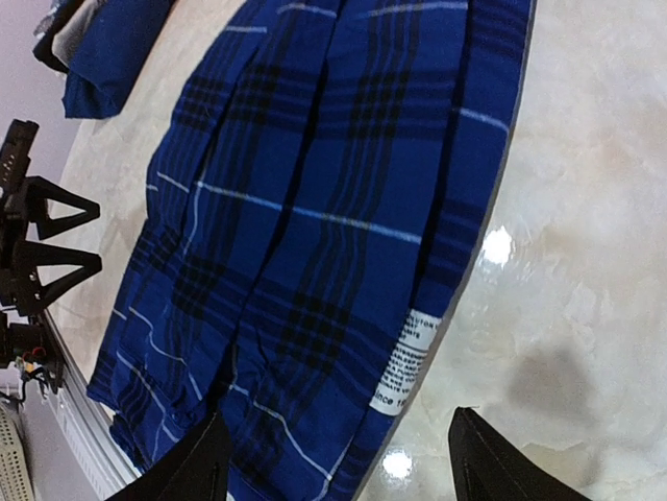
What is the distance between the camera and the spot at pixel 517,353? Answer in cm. roughly 14.4 cm
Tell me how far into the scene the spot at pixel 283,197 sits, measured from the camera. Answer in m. roughly 0.201 m
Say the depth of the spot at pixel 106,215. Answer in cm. roughly 36.6 cm
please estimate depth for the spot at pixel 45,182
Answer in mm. roughly 260 mm
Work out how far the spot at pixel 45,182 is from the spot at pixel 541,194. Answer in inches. roughly 15.6 in
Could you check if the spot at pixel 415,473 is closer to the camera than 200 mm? yes
